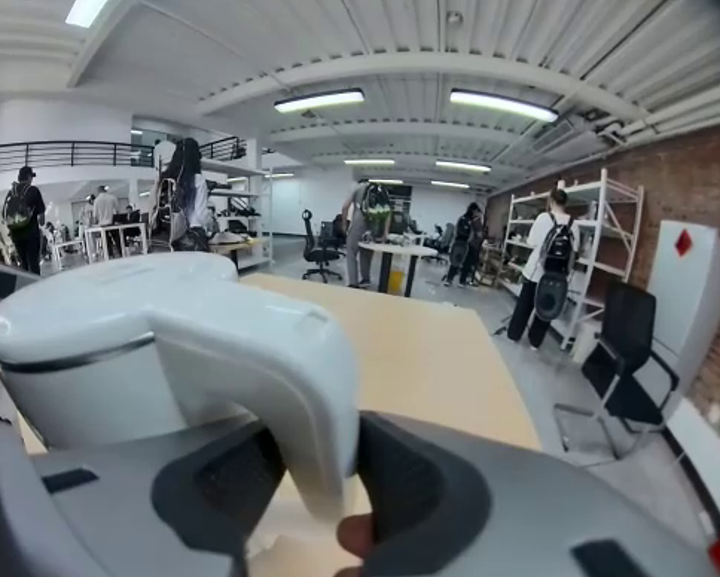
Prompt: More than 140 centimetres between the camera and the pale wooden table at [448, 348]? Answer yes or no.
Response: No

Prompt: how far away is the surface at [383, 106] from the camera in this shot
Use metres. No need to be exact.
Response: Approximately 3.09 metres.

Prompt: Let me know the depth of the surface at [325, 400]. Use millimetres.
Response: It's 86 millimetres away.

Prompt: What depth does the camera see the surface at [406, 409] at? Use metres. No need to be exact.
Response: Estimated at 0.36 metres.

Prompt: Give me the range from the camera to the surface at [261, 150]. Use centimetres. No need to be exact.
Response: It's roughly 397 centimetres from the lens.

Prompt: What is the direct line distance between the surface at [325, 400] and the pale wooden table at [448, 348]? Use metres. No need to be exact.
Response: The distance is about 0.56 metres.

